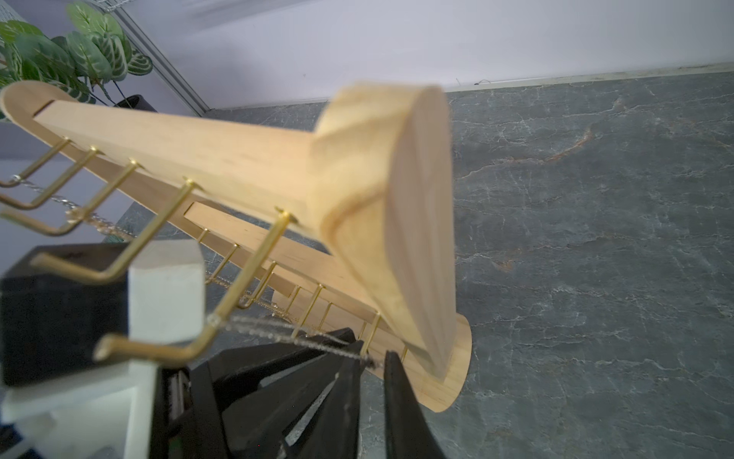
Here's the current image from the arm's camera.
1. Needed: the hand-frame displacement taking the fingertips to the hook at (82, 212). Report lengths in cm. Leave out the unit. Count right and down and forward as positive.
(-10.2, -5.0, 1.9)
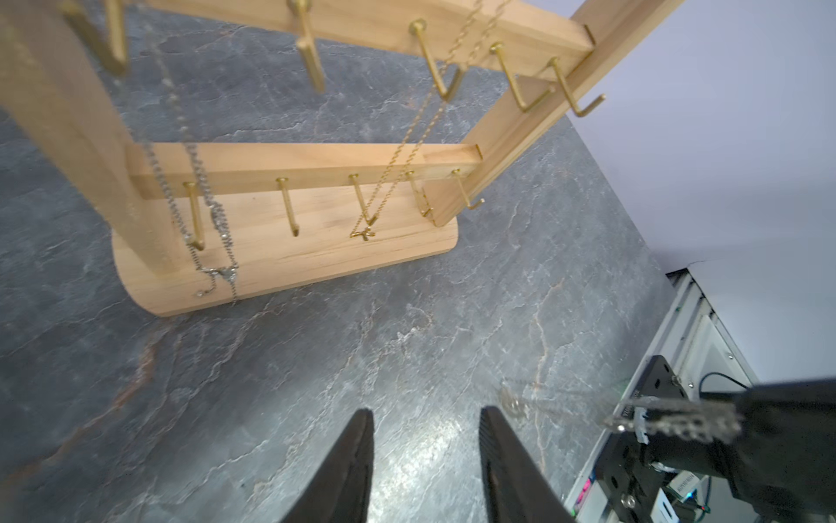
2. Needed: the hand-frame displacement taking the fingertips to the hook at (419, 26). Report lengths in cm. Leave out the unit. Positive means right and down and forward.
(-0.1, -11.0, 6.9)
